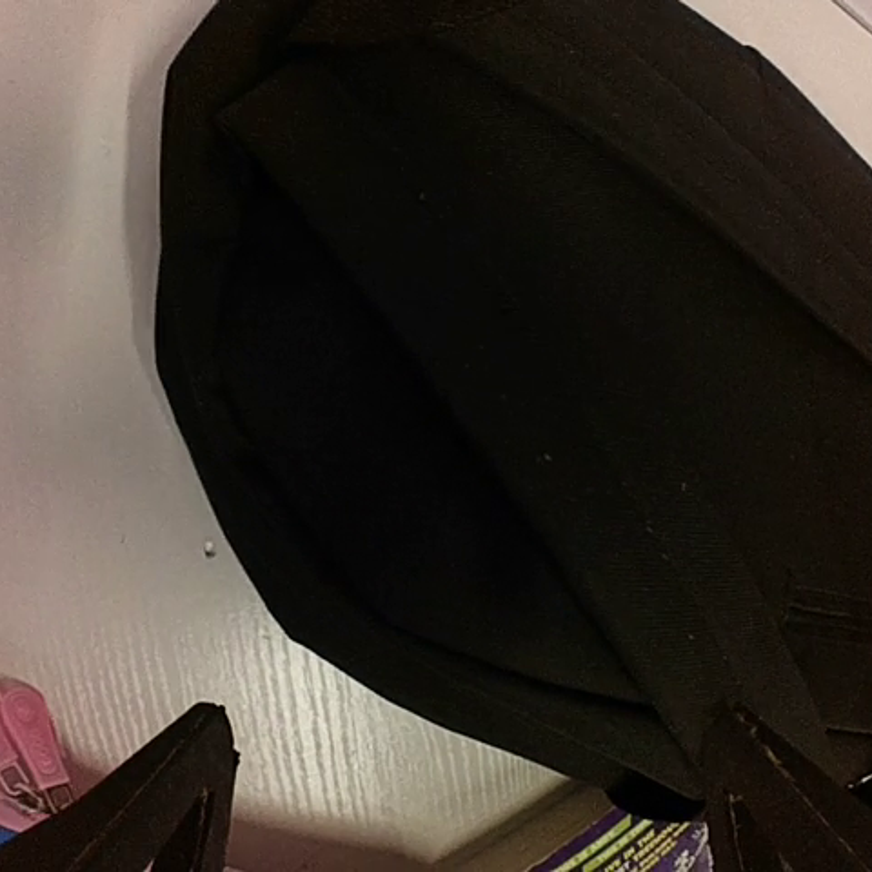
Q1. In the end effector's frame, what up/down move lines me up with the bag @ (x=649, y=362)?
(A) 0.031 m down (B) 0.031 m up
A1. B

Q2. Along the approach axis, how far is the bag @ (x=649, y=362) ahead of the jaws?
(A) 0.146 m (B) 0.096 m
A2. B

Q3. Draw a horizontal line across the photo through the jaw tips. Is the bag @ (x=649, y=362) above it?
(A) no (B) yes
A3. B

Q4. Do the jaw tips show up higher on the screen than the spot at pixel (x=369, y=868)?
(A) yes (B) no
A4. A

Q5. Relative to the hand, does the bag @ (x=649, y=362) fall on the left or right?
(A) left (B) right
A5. B

